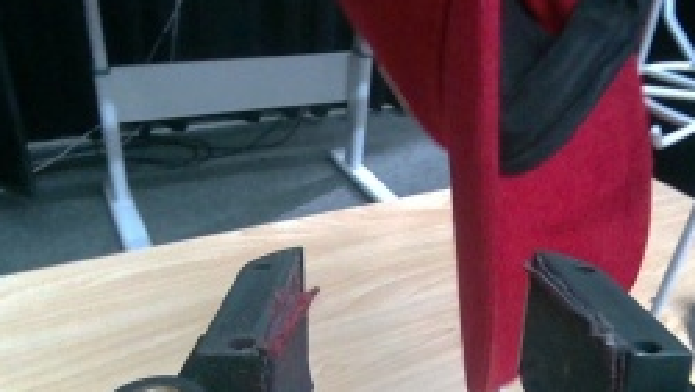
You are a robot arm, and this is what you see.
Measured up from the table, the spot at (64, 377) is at 0 mm.
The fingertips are 203 mm off the table.
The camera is 271 mm above the table.
